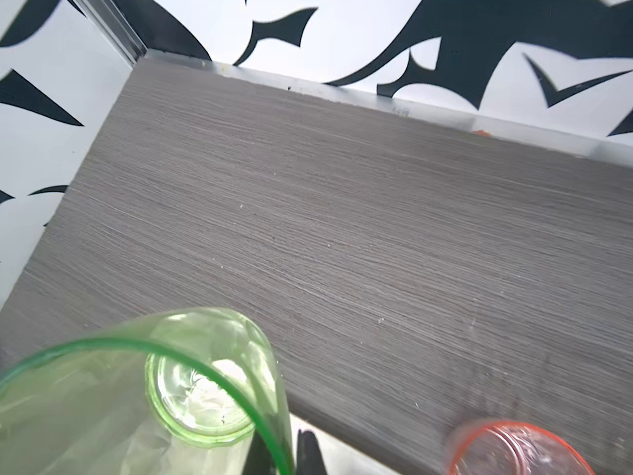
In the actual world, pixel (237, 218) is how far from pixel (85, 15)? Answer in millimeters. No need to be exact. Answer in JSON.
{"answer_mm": 340}
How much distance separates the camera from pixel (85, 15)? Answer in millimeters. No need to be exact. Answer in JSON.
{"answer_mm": 451}
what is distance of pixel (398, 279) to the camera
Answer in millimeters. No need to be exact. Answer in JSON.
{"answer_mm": 333}
